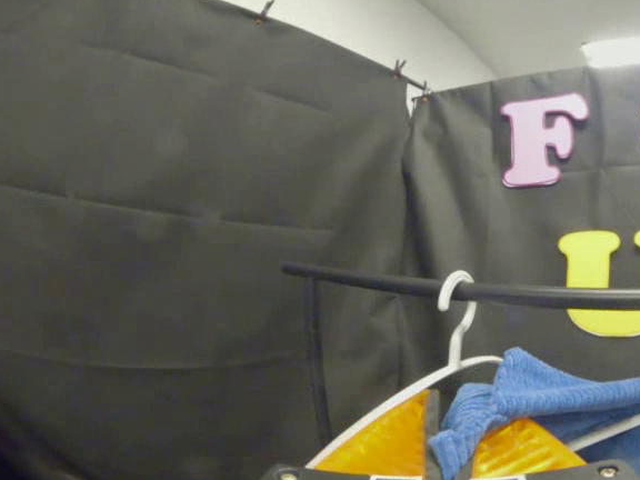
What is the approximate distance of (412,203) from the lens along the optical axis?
1.22 meters

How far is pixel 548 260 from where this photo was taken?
84.1 cm

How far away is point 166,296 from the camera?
2.629 ft

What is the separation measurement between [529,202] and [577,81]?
1.722 feet

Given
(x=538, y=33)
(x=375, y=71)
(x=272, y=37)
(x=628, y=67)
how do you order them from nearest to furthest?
(x=628, y=67)
(x=272, y=37)
(x=375, y=71)
(x=538, y=33)

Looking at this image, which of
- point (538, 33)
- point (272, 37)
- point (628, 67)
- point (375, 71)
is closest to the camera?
point (628, 67)

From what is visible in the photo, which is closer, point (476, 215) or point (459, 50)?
point (476, 215)

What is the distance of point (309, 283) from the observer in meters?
0.50

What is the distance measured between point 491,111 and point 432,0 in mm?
1792

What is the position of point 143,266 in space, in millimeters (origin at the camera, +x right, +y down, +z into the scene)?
(-433, 79, 779)

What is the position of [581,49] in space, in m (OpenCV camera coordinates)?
(2.010, -1.794, 1.899)

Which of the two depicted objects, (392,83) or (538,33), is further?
(538,33)

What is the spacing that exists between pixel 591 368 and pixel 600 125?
827 mm

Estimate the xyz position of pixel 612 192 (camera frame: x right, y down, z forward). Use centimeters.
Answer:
(78.8, -13.4, 71.7)

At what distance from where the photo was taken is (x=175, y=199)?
0.85 metres

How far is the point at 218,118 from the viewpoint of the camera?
941 millimetres

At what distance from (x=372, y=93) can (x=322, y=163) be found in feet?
1.47

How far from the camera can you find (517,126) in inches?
38.30

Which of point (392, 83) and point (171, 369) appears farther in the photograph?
point (392, 83)

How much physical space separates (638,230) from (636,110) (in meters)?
0.44

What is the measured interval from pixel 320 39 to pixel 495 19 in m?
1.85

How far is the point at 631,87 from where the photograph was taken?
67.7cm

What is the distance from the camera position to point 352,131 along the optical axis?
1.20 meters
